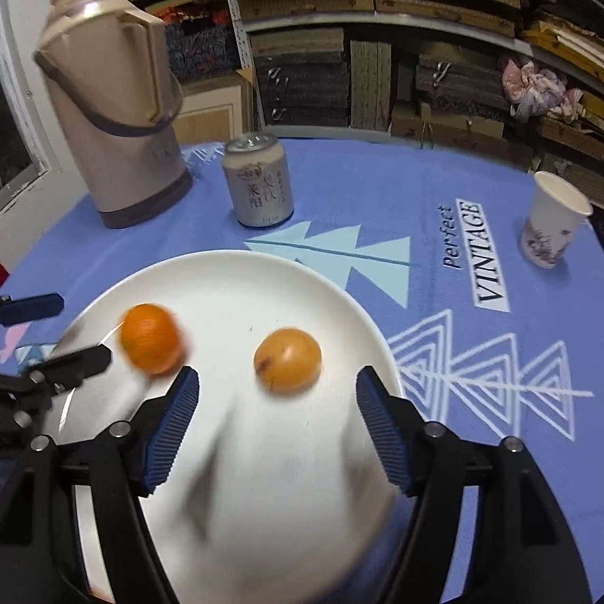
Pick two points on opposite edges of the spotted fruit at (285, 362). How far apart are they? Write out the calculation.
Actual span ≈ 3.9 cm
Opposite edges: (253, 362), (321, 362)
Span in pixels = 321 - 253 = 68 px
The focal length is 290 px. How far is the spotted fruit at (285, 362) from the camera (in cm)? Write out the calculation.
Depth = focal length × actual span / span in pixels = 290 × 3.9 / 68 = 16.6 cm
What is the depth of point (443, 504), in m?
0.046
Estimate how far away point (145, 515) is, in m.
0.130
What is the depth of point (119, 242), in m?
0.341
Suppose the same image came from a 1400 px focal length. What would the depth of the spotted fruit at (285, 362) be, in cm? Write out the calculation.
Depth = focal length × actual span / span in pixels = 1400 × 3.9 / 68 = 80.3 cm
